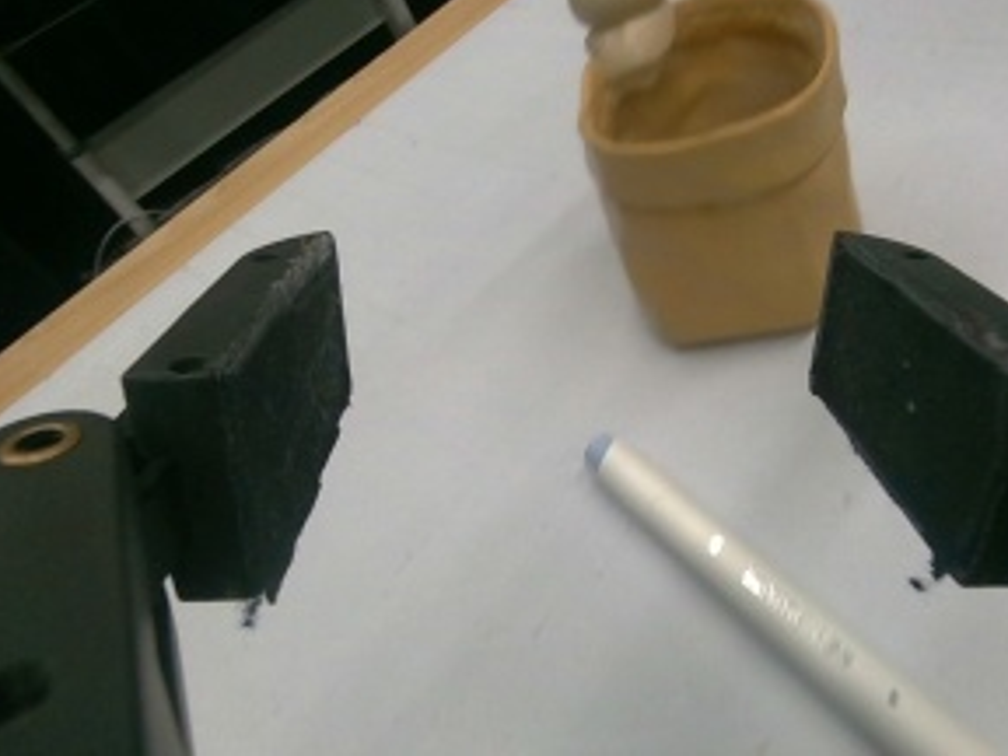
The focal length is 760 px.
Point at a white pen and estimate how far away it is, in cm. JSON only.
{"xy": [782, 600], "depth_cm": 16.8}
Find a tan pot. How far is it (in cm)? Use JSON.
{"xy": [719, 180], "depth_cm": 17.9}
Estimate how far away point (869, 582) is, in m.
0.172
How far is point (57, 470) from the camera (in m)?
0.067
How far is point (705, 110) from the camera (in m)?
0.239
